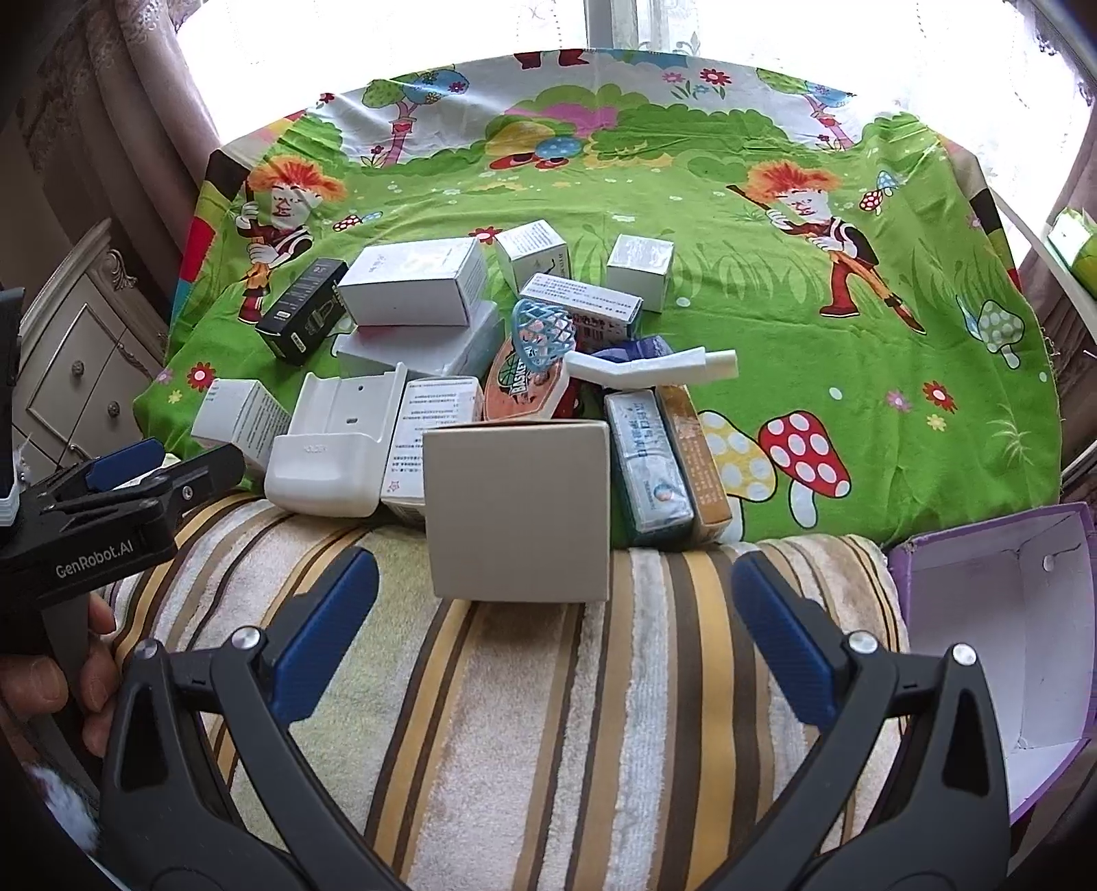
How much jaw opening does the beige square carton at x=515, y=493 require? 51 mm
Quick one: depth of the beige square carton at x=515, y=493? 114 mm
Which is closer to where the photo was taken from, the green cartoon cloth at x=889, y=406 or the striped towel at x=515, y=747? The striped towel
